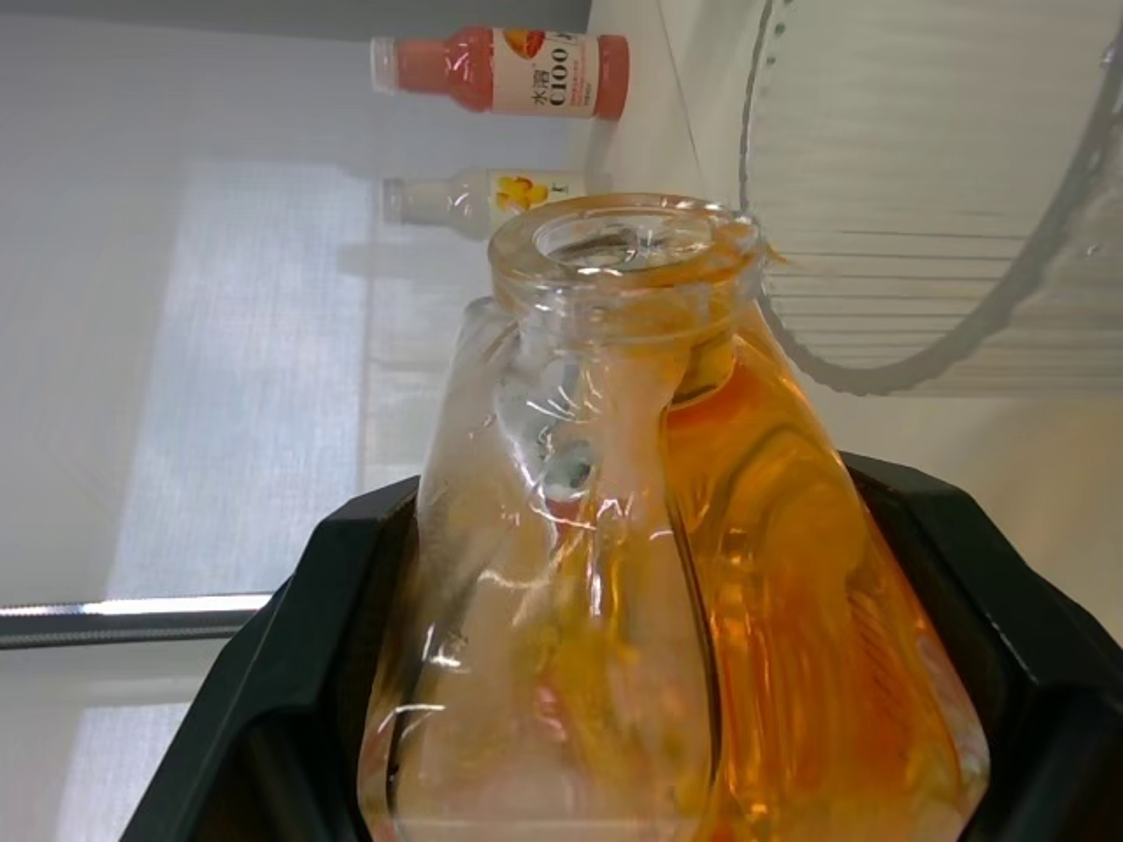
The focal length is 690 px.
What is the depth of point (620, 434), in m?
0.074
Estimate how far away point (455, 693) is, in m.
0.064
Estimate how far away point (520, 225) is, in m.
0.100
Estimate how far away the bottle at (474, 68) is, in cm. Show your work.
Physical size: about 19.6 cm
Endpoints: (373, 63), (627, 78)
Apparent size = sqrt((627 - 373)^2 + (78 - 63)^2) = 254 px
Depth = focal length * physical size / apparent size = 690 * 19.6 / 254 = 53.2 cm
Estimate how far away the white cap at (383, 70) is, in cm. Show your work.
Physical size: about 3.9 cm
Endpoints: (382, 37), (385, 91)
Apparent size = sqrt((385 - 382)^2 + (91 - 37)^2) = 54 px
Depth = focal length * physical size / apparent size = 690 * 3.9 / 54 = 49.8 cm
